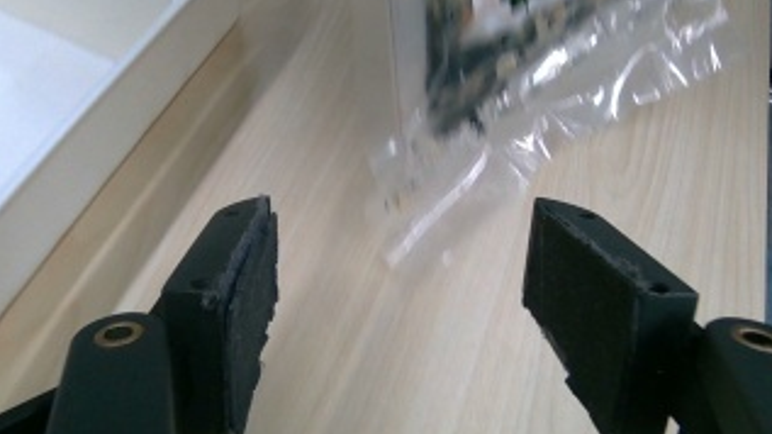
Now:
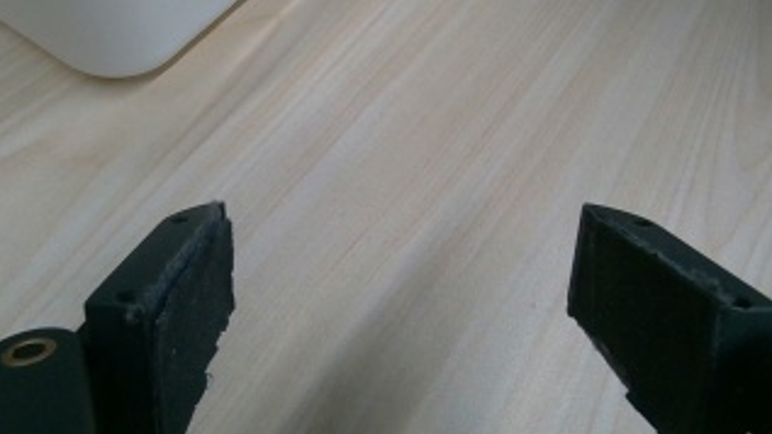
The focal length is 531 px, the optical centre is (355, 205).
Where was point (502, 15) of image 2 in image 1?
[327, 236]
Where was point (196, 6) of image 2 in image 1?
out of view
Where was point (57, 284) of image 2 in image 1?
out of view
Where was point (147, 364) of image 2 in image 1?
on the gripper
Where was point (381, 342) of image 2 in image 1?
out of view
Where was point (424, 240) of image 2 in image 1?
out of view
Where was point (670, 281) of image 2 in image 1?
on the gripper
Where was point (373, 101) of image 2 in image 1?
hidden
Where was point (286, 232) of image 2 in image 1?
out of view
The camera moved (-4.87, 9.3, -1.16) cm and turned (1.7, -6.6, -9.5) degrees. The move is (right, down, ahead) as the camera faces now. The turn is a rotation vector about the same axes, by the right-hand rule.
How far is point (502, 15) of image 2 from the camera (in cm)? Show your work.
Match in image 1: (327, 236)
Lens distortion: small
Without the rotation = (327, 236) rotated by (-1.7, 6.6, 9.5) degrees = (382, 252)
Parallax in y = 252 − 15 = 237 px
Pixels from centre = 252 − 205 = 47 px
Depth = (focal length × move down − pixels from centre × move ahead) ÷ parallax = (531 × 9.3 − 47 × (-1.16)) ÷ 237 = (4938.3 − (-54.52)) ÷ 237 = 4992.82 ÷ 237 = 21.1 cm
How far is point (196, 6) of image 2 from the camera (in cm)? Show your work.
Match in image 1: out of view, so can't triangulate
Estimated depth ≈ 17.2 cm
